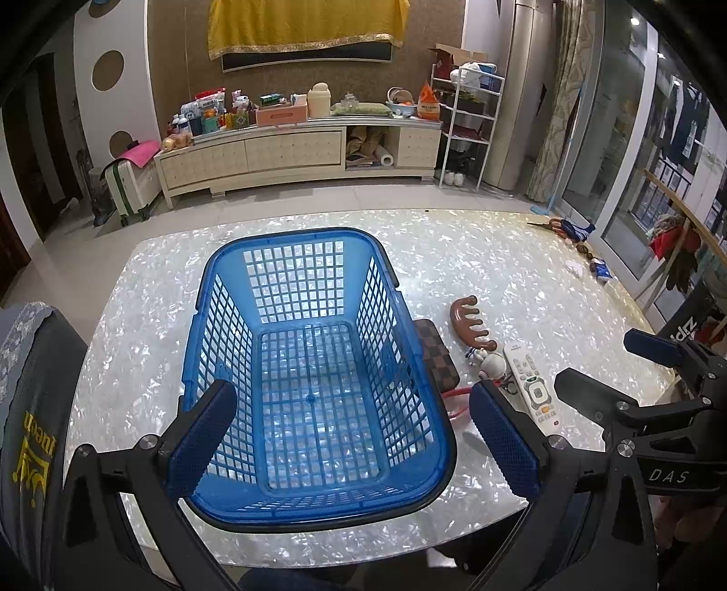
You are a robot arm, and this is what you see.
- At what distance from the camera does the blue basket at 450,459 appear in centimeters?
= 14.9
- Which is closer: the spot at 353,458, the spot at 510,477?
= spot at 510,477
- When you look at this photo, can you tell me which of the two, the spot at 168,280 or the spot at 499,168, is positioned farther away from the camera that took it?
= spot at 499,168
- Does the camera see the spot at 214,333 from a shorter distance than the spot at 474,207?
= yes
- Quick one: depth of the spot at 338,175 in centimeters?
= 163.9
